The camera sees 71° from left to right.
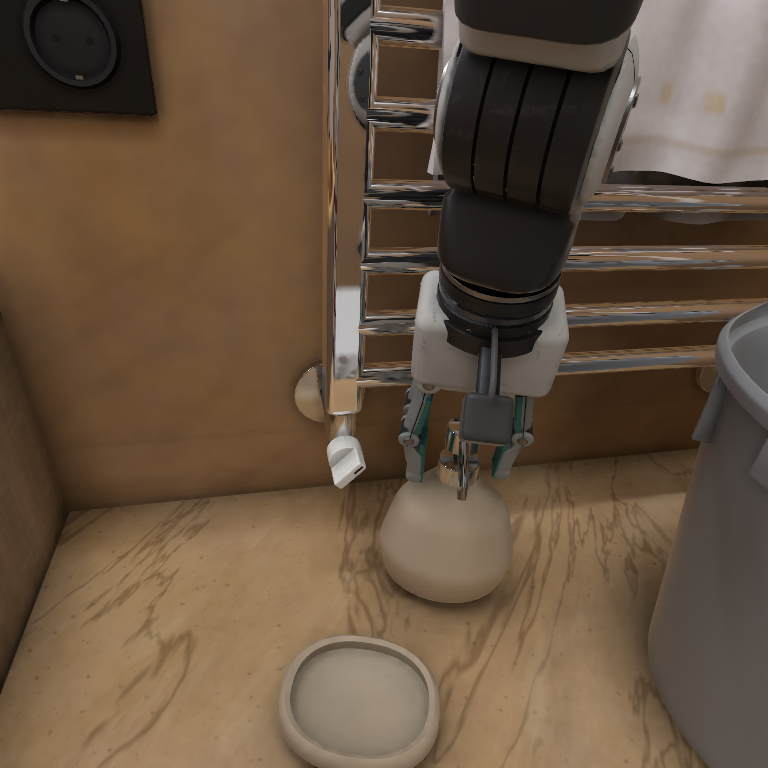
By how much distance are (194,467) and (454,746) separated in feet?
1.087

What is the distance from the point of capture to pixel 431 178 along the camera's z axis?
436mm

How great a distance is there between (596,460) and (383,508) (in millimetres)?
273

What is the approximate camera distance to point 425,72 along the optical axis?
0.395m

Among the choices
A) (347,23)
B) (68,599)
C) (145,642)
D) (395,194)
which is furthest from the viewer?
(68,599)

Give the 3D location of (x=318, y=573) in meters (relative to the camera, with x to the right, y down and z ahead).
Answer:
(-0.058, 0.169, 0.481)

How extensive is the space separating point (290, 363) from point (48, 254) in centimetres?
20.5

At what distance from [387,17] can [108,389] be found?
363mm

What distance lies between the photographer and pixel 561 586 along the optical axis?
1.590 feet

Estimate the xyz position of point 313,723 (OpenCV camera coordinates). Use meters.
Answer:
(-0.048, 0.230, 0.364)

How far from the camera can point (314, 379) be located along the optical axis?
1.641ft

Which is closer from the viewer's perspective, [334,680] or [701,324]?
[334,680]

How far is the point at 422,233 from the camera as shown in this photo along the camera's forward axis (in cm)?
45.8

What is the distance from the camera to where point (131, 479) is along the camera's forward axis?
52.4 cm

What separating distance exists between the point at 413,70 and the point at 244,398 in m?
0.307

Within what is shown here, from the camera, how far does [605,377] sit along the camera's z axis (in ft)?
1.925

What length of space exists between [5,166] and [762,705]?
0.584m

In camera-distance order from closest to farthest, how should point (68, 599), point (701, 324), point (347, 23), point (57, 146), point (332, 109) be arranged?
point (347, 23)
point (332, 109)
point (57, 146)
point (68, 599)
point (701, 324)

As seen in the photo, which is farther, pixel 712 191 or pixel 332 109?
pixel 712 191

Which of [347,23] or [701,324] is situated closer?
[347,23]

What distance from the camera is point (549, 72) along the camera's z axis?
7.62 inches

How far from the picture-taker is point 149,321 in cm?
44.7

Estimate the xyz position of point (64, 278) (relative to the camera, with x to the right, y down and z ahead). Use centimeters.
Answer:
(-24.6, -8.1, 41.5)
